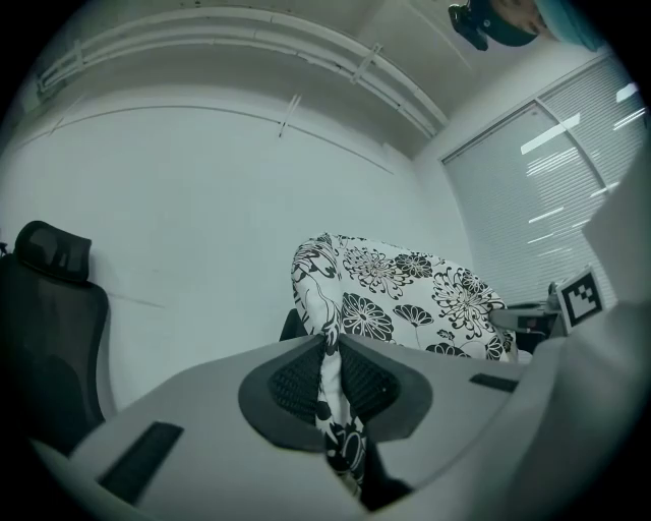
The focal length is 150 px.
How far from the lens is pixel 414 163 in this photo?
0.64 meters

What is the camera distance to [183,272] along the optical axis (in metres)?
0.17

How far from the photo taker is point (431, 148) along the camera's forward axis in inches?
22.22

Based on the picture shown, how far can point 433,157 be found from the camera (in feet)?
1.93
